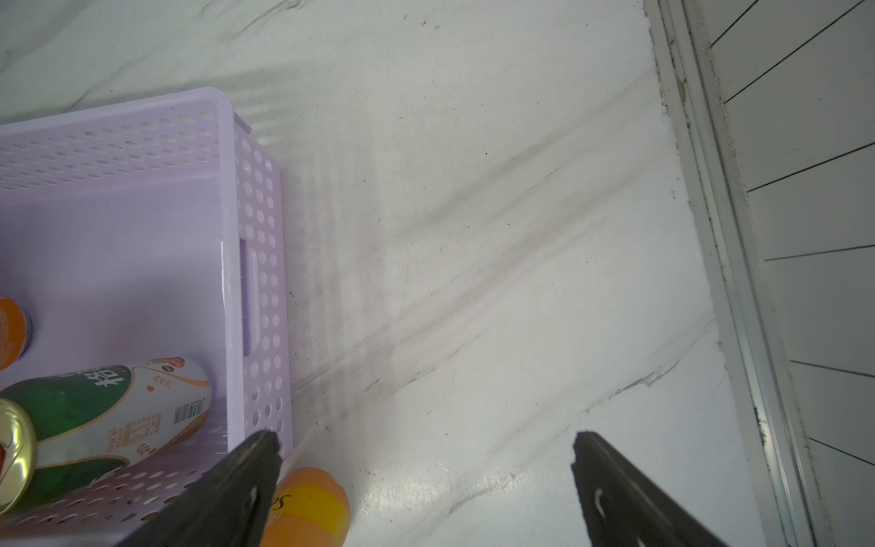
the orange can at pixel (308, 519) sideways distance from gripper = 7.6 centimeters to the left
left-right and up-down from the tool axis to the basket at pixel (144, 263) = 25.8 centimeters to the left, 2.9 centimeters down
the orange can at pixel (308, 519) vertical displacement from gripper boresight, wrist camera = 13.2 centimeters down
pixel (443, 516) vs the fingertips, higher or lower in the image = lower
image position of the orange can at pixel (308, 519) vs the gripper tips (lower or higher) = lower
